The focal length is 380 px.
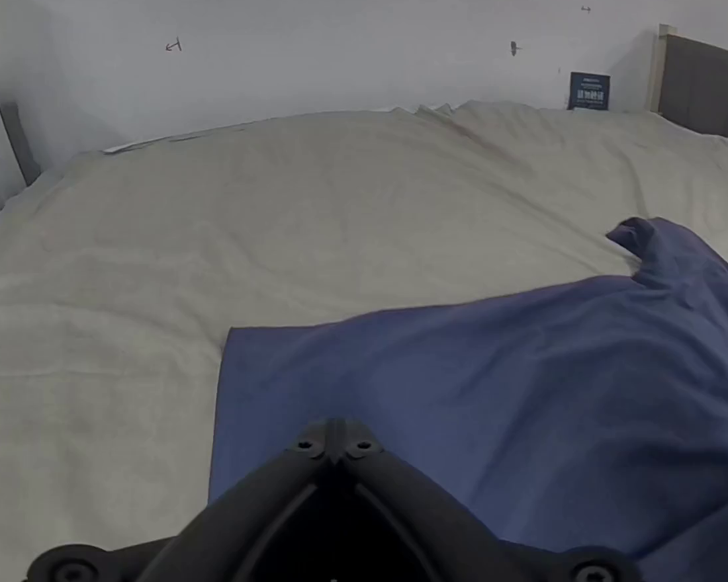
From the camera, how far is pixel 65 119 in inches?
33.70

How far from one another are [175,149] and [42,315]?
56.2 centimetres

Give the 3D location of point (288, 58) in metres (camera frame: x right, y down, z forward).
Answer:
(-0.197, -0.628, 0.875)

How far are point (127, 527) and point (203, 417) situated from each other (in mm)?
103

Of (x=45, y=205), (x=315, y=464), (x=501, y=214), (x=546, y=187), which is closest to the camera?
(x=315, y=464)

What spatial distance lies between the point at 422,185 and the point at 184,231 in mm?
347

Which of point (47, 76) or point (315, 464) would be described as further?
point (47, 76)

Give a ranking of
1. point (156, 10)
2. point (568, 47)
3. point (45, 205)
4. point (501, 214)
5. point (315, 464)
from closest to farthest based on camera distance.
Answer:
point (315, 464) → point (501, 214) → point (45, 205) → point (156, 10) → point (568, 47)

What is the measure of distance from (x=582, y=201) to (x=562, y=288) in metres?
0.227

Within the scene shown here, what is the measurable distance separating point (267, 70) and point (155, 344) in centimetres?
87.4

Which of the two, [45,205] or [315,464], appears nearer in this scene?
[315,464]

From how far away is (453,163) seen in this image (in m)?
0.604

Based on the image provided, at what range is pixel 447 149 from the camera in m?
0.653

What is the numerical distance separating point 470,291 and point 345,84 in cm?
82.9

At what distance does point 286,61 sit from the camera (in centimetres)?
87.9

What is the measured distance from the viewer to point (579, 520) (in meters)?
0.192

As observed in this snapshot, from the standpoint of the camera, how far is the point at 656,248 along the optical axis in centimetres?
36.1

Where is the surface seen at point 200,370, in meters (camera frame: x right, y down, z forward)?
(-0.136, 0.069, 0.295)

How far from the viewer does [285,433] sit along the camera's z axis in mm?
252

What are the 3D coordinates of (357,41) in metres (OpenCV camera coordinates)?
(-0.007, -0.670, 0.867)

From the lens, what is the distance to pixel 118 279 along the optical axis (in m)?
0.387

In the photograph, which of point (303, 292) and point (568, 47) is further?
point (568, 47)

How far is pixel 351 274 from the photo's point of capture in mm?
388
